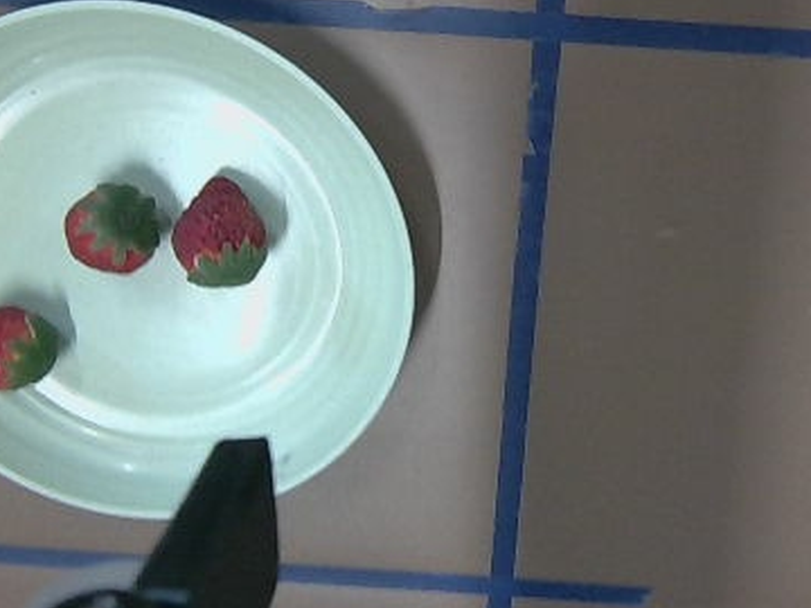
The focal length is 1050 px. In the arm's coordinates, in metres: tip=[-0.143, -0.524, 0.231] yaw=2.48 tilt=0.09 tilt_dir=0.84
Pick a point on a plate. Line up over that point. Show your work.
Plate: pixel (66, 97)
Going straight down, the gripper lands at: (561, 130)
Error right in the picture ~ -0.172 m
Error up in the picture ~ 0.016 m
Picture right, in the arm's axes = (cos(yaw), sin(yaw)) = (cos(2.48), sin(2.48)) = (-0.789, 0.614)
Picture up, in the arm's axes = (-sin(yaw), cos(yaw)) = (-0.614, -0.789)
Move = error right * picture right + error up * picture up = -0.172 * (-0.789, 0.614) + 0.016 * (-0.614, -0.789) = (0.126, -0.118) m
Target = tip + move = (-0.143, -0.524) + (0.126, -0.118) = (-0.017, -0.642) m
Distance to move = sqrt(0.126**2 + (-0.118)**2) = 0.173 m
Already lined up (within 0.02 m)? 0.173 >= 0.02, so no
